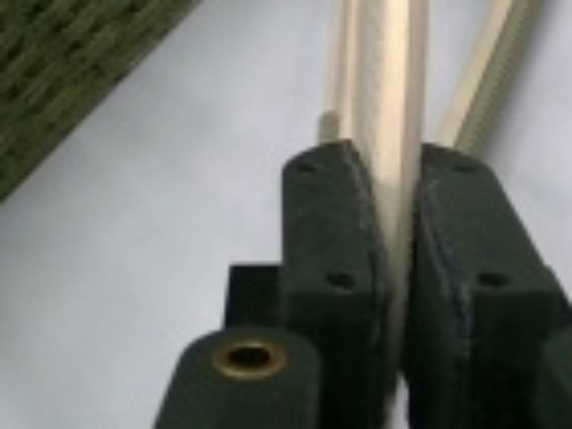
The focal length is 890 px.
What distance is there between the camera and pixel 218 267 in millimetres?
260

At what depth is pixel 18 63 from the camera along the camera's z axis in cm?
32.6

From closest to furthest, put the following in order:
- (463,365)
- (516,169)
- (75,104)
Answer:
1. (463,365)
2. (516,169)
3. (75,104)

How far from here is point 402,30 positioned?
0.098 metres

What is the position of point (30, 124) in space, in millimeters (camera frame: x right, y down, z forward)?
(-97, -35, 338)

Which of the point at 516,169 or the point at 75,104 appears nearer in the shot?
the point at 516,169

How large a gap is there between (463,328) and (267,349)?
1.8 centimetres

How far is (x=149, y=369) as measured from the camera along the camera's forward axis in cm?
25.2

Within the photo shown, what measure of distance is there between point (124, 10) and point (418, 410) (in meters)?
0.276

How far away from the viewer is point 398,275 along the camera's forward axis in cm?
9.6

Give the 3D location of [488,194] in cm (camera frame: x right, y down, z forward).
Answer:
(2.3, -0.2, 10.0)

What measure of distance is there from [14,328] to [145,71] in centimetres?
11.1

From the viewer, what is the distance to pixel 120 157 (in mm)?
320

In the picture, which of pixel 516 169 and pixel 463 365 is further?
pixel 516 169

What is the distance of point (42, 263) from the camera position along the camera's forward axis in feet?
1.015

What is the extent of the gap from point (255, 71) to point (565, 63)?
0.113 metres

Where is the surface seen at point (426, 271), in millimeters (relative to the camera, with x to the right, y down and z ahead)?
(14, 6, 90)

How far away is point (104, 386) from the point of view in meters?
0.259

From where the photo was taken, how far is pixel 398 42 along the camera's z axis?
9.8 centimetres

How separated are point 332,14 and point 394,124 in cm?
21.0

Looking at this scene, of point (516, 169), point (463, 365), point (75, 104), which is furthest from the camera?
point (75, 104)
